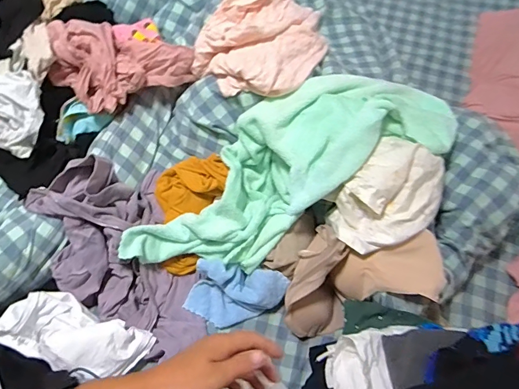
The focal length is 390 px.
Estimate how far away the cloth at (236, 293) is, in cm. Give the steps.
Edge pixels: (187, 295), (284, 295)
Real size ≈ 21.2 cm
Apparent size = 284 - 187 = 97 px
Distance = focal length * real size / apparent size = 390 * 21.2 / 97 = 85.2 cm
